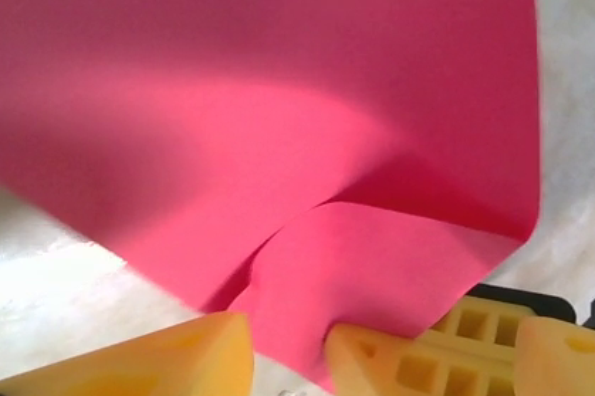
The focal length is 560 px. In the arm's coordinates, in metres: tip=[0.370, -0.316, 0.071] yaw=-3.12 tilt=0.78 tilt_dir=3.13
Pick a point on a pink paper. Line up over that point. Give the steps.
Pink paper: at (236, 33)
Spot straight below the gripper: (222, 213)
Offset right in the image ≈ 0.007 m
Offset up in the image ≈ 0.041 m
Image right, in the arm's axes = (cos(yaw), sin(yaw)) = (cos(-3.12), sin(-3.12)) = (-1.000, -0.022)
Image up, in the arm's axes = (-sin(yaw), cos(yaw)) = (0.022, -1.000)
Move = offset right · image right + offset up · image up = 0.007 · (-1.000, -0.022) + 0.041 · (0.022, -1.000) = (-0.006, -0.041) m
Target = tip + move = (0.370, -0.316) + (-0.006, -0.041) = (0.364, -0.357) m
Length of the move = √((-0.006)² + (-0.041)²) = 0.041 m
Lined up before moving (within 0.02 m)? 0.041 ≥ 0.02, so no
